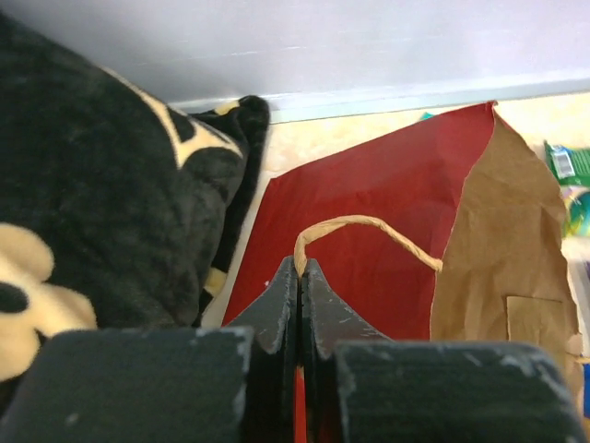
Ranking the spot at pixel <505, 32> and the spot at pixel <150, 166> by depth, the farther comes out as the spot at pixel <505, 32>.
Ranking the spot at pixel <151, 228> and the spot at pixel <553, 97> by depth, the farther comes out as the spot at pixel <553, 97>.
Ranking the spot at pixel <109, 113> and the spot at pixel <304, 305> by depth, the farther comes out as the spot at pixel <109, 113>.
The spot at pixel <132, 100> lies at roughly 0.329 m from the camera.
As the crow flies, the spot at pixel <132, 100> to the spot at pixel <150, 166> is 0.068 m.
